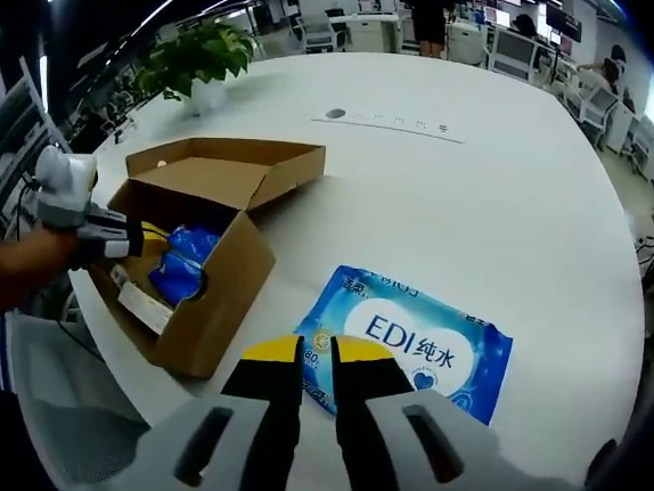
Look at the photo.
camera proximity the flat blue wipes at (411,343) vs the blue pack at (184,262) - the flat blue wipes
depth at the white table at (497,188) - 0.269 m
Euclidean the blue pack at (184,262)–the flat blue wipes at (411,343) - 0.239 m
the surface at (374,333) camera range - 0.169 m
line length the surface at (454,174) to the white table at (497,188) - 0.069 m
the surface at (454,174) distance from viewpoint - 0.294 m
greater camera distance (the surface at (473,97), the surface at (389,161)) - the surface at (473,97)
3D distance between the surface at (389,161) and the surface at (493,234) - 0.180 m
